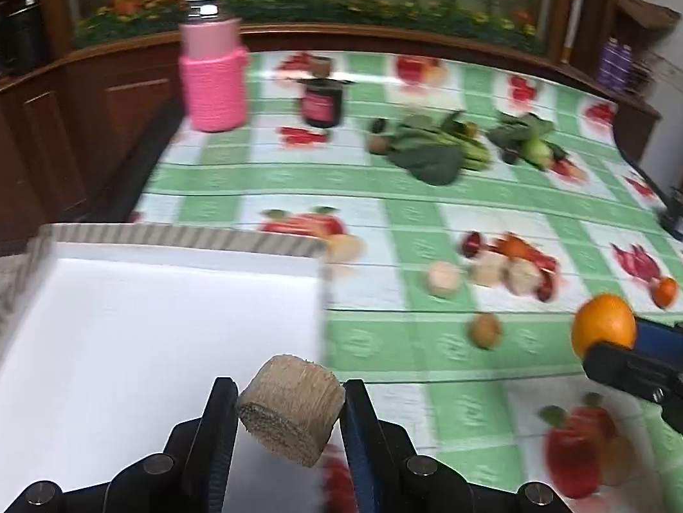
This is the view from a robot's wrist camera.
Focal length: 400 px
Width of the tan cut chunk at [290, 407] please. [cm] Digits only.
2.6
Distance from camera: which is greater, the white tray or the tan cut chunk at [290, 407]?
white tray
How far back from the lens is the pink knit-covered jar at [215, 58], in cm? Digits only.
40.2
